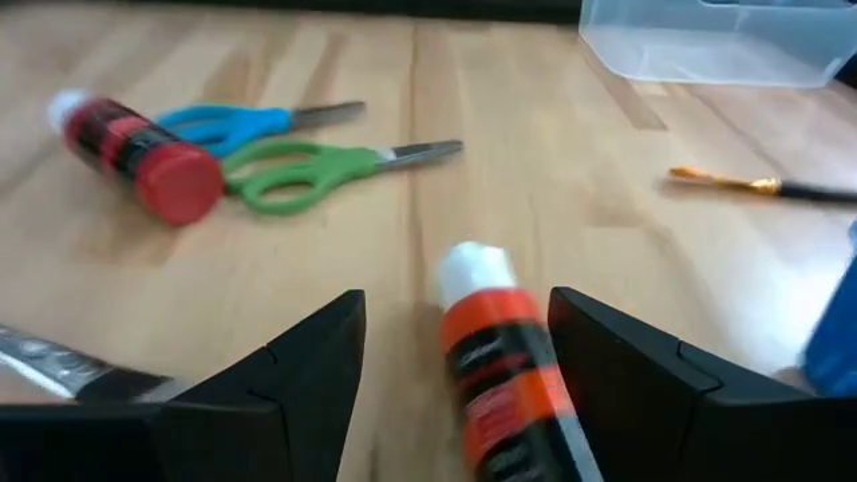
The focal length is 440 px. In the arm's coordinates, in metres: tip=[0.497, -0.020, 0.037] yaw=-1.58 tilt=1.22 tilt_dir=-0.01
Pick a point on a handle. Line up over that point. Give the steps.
Handle: at (338, 165)
Spot straight below the gripper: (464, 348)
Offset right in the image ≈ -0.054 m
Offset up in the image ≈ 0.118 m
Image right, in the arm's axes = (cos(yaw), sin(yaw)) = (cos(-1.58), sin(-1.58)) = (-0.009, -1.000)
Image up, in the arm's axes = (-sin(yaw), cos(yaw)) = (1.000, -0.009)
Move = offset right · image right + offset up · image up = -0.054 · (-0.009, -1.000) + 0.118 · (1.000, -0.009) = (0.118, 0.053) m
New position = tip + move = (0.497, -0.020) + (0.118, 0.053) = (0.615, 0.033) m
Length of the move = √(0.118² + 0.053²) = 0.129 m
Lined up to begin with (within 0.02 m)? 0.129 ≥ 0.02, so no
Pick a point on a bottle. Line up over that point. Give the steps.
Bottle: at (168, 169)
Spot straight below the gripper: (464, 348)
Offset right in the image ≈ -0.113 m
Offset up in the image ≈ 0.077 m
Image right, in the arm's axes = (cos(yaw), sin(yaw)) = (cos(-1.58), sin(-1.58)) = (-0.009, -1.000)
Image up, in the arm's axes = (-sin(yaw), cos(yaw)) = (1.000, -0.009)
Move = offset right · image right + offset up · image up = -0.113 · (-0.009, -1.000) + 0.077 · (1.000, -0.009) = (0.078, 0.112) m
New position = tip + move = (0.497, -0.020) + (0.078, 0.112) = (0.575, 0.092) m
Length of the move = √(0.078² + 0.112²) = 0.136 m
Lined up to begin with (within 0.02 m)? 0.136 ≥ 0.02, so no
